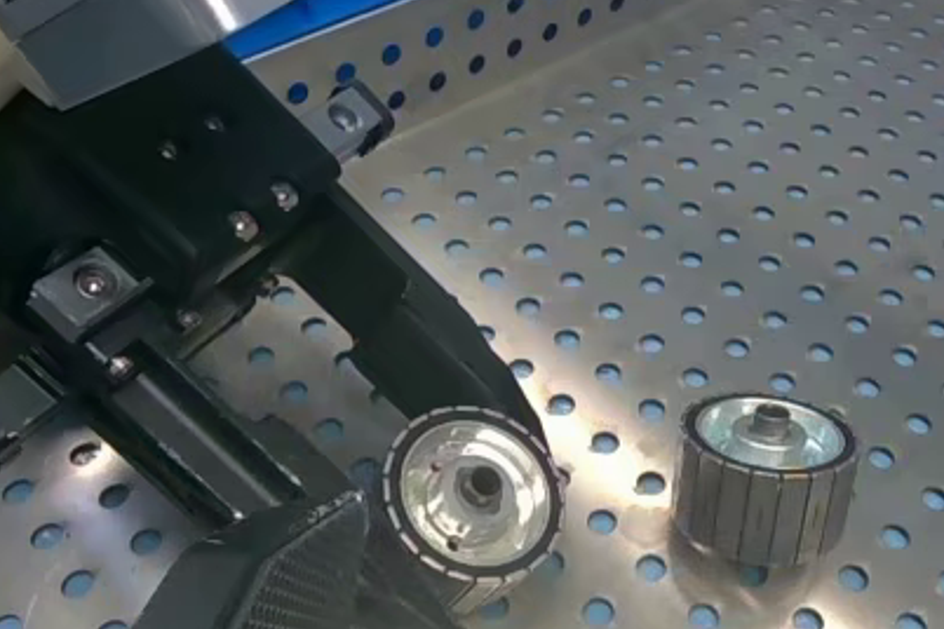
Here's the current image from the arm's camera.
Question: i need the depth for the metal roller at [764, 482]
(in cm) Number only.
Answer: 18.2

Question: How much jaw opening does the metal roller at [764, 482] require? (in cm) Number only.
Answer: 3.6

